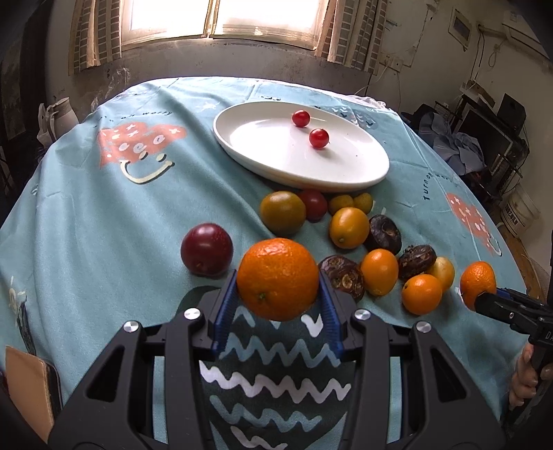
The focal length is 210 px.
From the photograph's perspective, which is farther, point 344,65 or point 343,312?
point 344,65

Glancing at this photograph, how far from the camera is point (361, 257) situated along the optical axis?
0.626 feet

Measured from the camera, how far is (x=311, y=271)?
0.105m

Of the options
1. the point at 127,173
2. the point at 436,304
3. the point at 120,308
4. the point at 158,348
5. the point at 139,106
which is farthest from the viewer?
the point at 139,106

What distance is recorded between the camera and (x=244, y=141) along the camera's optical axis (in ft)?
0.917

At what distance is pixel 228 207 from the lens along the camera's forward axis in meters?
0.199

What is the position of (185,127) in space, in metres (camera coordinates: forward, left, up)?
(0.280, 0.139, 0.140)

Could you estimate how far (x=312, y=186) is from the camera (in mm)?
204

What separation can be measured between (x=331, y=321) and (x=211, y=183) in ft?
0.584

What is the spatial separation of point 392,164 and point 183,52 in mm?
1071

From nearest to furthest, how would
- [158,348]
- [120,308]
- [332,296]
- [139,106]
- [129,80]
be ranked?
[158,348] < [332,296] < [120,308] < [139,106] < [129,80]

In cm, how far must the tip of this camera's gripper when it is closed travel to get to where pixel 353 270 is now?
6.4

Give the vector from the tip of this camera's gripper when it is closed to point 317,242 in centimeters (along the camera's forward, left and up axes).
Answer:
(6.3, -3.8, 1.4)

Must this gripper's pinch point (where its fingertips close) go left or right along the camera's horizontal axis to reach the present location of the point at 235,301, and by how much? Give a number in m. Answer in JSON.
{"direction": "left", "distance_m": 0.022}

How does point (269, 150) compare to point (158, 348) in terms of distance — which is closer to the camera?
point (158, 348)

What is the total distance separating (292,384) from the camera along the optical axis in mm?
108

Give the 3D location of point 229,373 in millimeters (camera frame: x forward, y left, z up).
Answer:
(108, 30, -99)

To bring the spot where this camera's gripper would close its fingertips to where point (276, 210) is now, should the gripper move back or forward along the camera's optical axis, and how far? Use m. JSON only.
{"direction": "forward", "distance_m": 0.046}

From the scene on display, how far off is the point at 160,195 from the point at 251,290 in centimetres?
15.6

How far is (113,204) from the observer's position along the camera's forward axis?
0.555 ft

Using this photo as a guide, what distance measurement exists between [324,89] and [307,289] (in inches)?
48.28

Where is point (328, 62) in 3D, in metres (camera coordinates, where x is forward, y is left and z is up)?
(0.895, -0.279, 0.845)

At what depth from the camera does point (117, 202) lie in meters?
0.172

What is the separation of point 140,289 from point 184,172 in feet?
0.450

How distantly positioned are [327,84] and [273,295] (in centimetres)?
123.3

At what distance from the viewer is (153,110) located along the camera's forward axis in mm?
325

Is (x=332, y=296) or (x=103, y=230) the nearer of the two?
(x=332, y=296)
